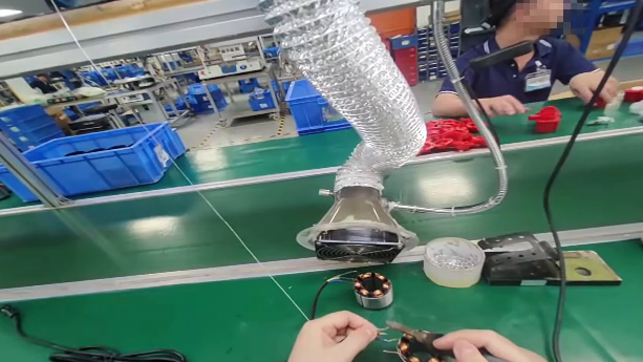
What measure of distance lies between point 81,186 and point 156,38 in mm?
957

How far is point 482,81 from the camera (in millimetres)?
1273

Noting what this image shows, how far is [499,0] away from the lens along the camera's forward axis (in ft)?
3.77

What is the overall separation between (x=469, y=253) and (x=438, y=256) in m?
0.05

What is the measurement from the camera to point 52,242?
1.12 metres

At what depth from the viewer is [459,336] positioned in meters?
0.26

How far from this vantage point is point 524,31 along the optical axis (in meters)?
1.19

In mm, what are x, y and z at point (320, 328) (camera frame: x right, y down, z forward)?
(-1, 209, 341)

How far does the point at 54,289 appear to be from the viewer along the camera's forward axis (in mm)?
629

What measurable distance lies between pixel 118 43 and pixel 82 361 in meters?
0.53

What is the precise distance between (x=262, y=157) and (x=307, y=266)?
0.69m

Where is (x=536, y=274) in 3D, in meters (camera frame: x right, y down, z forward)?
(0.315, 0.182, 0.481)

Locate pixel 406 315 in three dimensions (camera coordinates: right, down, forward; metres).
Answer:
(0.117, 0.247, 0.446)

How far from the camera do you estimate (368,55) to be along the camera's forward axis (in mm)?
310

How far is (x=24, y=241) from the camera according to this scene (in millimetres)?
1132

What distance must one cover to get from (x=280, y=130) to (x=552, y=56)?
2729 millimetres

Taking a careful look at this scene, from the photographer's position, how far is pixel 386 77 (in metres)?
0.34
